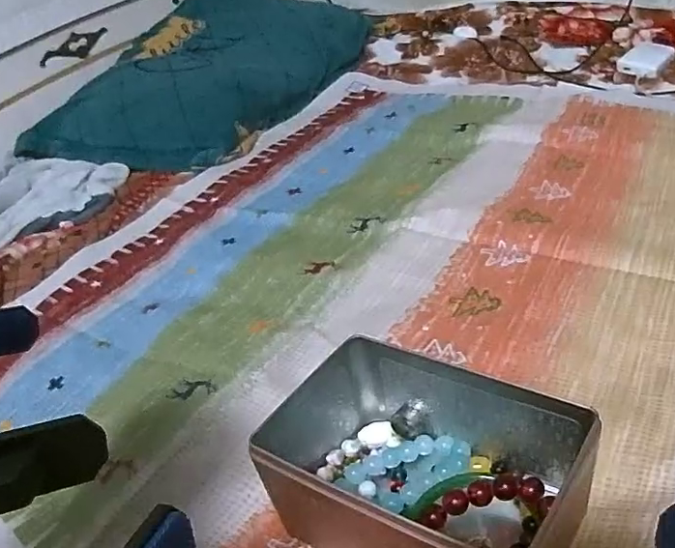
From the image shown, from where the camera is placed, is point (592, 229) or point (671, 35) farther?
point (671, 35)

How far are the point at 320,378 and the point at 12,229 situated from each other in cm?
61.2

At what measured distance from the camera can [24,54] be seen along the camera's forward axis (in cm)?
90.2

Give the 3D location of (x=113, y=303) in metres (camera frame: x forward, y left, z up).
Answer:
(0.548, 0.218, -0.023)

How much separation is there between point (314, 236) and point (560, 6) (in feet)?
2.69

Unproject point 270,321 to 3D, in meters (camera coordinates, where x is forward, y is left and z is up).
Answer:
(0.468, 0.053, -0.037)

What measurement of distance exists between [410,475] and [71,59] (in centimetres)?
99.1

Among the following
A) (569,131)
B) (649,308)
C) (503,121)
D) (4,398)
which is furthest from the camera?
(503,121)

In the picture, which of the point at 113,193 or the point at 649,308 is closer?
the point at 649,308

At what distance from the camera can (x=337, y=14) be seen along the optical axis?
1108 millimetres

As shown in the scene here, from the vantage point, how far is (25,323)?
0.711 ft

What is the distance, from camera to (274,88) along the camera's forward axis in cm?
90.8

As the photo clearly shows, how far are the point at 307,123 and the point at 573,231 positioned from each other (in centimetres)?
50.4

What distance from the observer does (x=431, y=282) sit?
47.4cm

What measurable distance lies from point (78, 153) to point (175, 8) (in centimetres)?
44.8

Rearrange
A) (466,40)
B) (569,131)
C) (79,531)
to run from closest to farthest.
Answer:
1. (79,531)
2. (569,131)
3. (466,40)

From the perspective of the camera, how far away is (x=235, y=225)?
2.081ft

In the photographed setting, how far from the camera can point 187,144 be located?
31.93 inches

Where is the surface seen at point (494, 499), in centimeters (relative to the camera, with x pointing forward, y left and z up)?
(27.4, -7.7, -11.2)

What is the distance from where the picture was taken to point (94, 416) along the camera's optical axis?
1.334ft

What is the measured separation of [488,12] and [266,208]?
0.75 meters

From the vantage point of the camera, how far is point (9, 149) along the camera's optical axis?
34.90 inches

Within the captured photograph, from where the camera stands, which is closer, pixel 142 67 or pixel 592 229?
pixel 592 229
